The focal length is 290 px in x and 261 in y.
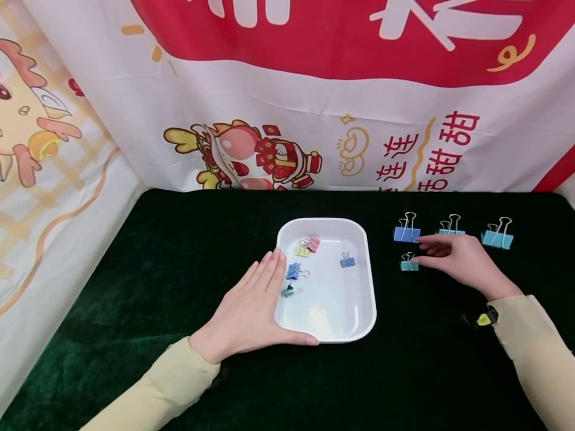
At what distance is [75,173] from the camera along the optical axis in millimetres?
552

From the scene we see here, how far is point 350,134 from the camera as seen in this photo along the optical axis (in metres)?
0.561

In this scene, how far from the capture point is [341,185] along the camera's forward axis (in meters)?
0.690

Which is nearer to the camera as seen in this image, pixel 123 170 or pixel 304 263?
pixel 304 263

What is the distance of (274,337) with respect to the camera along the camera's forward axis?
0.392m

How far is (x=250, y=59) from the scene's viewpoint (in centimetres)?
47.2

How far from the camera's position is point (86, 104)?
57.3cm

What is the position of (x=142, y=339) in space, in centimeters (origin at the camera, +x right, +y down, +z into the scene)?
(-23.6, 22.7, 49.5)

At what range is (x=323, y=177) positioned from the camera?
26.38 inches

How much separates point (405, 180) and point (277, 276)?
1.334 feet

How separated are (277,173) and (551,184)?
0.654 metres

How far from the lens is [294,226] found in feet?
1.861

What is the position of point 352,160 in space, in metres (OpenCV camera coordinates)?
(0.142, -0.133, 0.614)

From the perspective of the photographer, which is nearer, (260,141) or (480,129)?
(480,129)

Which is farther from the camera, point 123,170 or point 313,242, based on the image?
point 123,170

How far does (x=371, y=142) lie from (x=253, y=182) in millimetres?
294

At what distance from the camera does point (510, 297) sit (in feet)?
1.200

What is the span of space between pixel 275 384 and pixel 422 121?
0.556m

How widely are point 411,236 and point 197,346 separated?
435 mm

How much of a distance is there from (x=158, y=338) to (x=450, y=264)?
0.496 meters

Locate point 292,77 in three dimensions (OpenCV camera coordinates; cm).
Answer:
(0.9, -25.4, 47.7)
